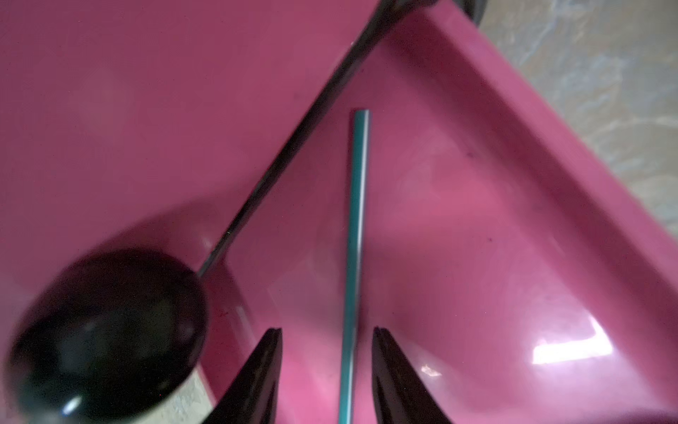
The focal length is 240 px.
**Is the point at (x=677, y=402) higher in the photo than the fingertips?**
no

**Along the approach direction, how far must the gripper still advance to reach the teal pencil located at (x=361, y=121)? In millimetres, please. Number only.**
41

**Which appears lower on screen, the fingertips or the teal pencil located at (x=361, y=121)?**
the fingertips

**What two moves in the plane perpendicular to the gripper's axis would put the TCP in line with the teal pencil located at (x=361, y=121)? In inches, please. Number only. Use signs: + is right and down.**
[+0.5, -2.9]

